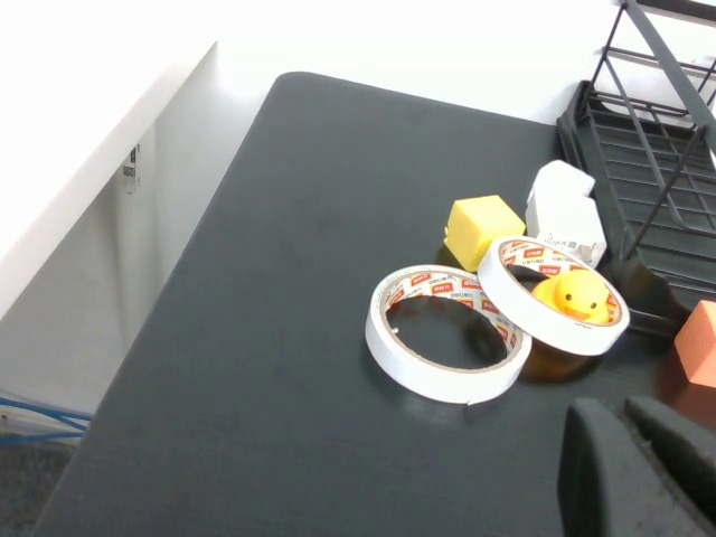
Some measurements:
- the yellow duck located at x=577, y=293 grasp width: 4 centimetres
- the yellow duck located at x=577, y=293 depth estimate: 39 centimetres
